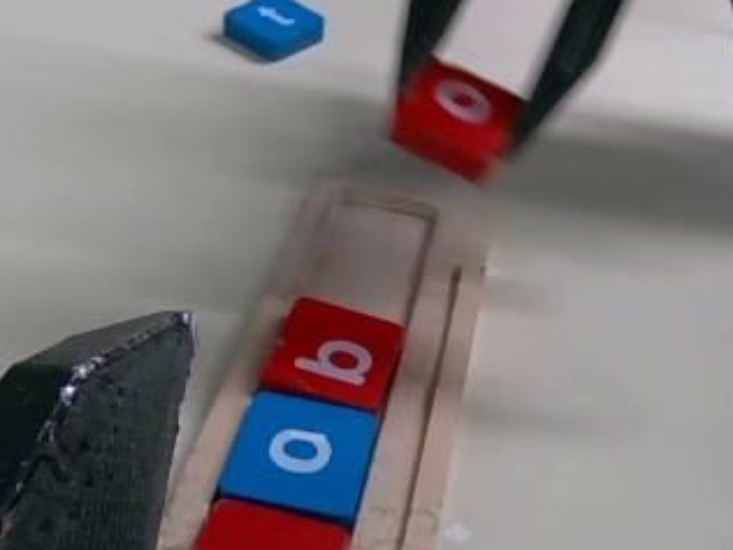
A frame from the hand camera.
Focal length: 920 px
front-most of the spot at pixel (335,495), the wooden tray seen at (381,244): the spot at pixel (335,495)
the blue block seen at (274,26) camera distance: 39.0 centimeters
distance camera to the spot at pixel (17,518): 6.5 centimeters
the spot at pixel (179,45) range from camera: 39.0 centimeters
